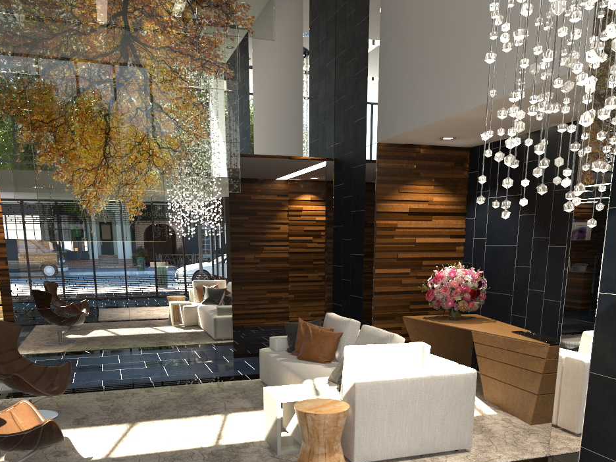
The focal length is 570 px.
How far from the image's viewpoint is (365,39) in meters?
7.67

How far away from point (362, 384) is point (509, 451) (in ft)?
4.65

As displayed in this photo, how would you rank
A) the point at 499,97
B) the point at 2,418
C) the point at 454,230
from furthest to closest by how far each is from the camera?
the point at 454,230 → the point at 499,97 → the point at 2,418

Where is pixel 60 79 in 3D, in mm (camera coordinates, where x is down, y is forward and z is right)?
(-1546, 6538, -2620)

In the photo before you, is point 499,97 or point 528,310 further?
point 528,310

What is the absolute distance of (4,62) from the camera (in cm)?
636

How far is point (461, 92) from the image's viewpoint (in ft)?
18.6

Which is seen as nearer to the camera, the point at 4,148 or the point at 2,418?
the point at 2,418

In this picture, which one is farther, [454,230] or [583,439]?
[454,230]

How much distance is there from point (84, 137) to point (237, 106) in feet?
5.80

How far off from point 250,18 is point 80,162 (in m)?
2.54

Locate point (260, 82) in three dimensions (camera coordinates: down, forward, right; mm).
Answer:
(-1896, 8222, -629)

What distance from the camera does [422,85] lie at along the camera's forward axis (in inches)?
249

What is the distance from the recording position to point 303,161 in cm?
890

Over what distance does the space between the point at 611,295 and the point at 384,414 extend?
1.72 meters

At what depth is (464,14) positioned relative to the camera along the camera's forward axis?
224 inches

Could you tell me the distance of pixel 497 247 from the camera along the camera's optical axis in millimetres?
7015

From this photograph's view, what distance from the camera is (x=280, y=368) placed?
5.74m

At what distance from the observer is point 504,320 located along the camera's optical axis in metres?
6.79

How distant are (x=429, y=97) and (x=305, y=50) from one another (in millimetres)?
2782

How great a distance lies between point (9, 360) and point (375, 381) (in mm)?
3596

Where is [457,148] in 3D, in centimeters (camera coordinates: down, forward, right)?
(-99, 761, 186)

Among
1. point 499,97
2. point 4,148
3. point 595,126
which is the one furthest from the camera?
point 4,148
